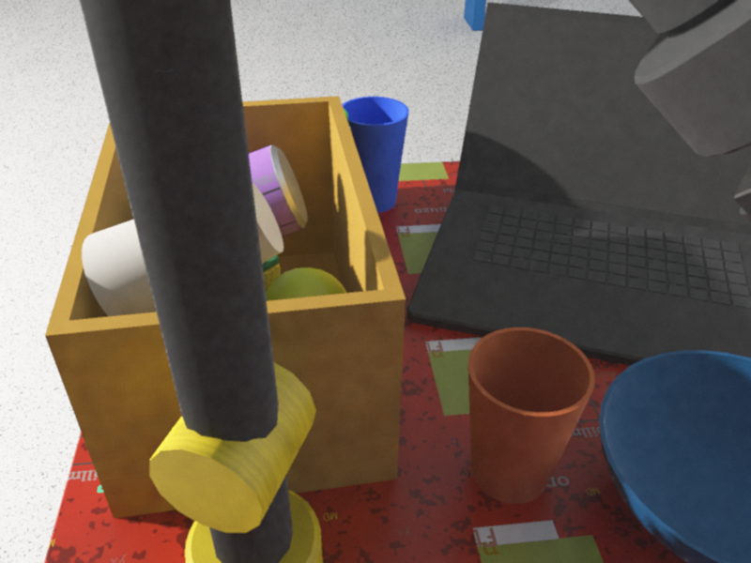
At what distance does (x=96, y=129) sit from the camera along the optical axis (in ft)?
8.142

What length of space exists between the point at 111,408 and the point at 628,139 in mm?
612

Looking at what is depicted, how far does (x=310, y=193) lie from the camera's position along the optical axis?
684 millimetres

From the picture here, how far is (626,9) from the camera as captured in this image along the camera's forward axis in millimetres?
3689

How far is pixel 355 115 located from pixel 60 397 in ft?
3.397

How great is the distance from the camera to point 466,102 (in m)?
2.705

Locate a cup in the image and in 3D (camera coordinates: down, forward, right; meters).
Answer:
(529, 384), at (0.074, 0.503, 0.112)

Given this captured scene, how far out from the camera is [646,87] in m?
0.181

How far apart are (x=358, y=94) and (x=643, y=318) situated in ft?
7.488

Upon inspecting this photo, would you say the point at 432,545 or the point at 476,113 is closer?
the point at 432,545

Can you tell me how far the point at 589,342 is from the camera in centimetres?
61.0

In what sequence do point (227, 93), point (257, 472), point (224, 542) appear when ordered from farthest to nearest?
point (224, 542), point (257, 472), point (227, 93)

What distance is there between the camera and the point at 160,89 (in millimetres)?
230

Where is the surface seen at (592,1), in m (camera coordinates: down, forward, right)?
(-1.534, 3.805, 1.190)

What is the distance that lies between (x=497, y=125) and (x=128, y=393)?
1.789 ft

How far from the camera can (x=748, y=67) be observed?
0.159 m

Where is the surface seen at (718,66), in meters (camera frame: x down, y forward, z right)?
(-0.050, 0.162, 0.080)

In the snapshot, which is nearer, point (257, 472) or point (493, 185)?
point (257, 472)
